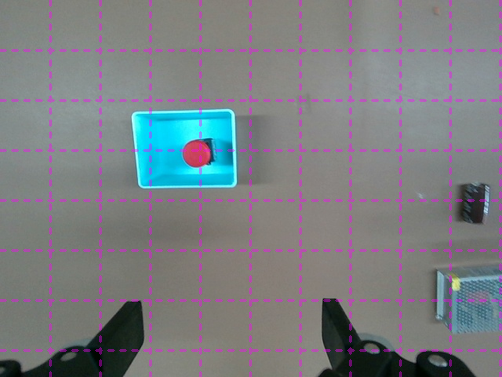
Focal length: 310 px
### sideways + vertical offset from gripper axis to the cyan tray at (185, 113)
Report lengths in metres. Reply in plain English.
0.085 m to the left and 0.148 m up to line up with the cyan tray at (185, 113).

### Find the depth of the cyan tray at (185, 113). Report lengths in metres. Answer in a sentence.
The depth is 0.422 m.

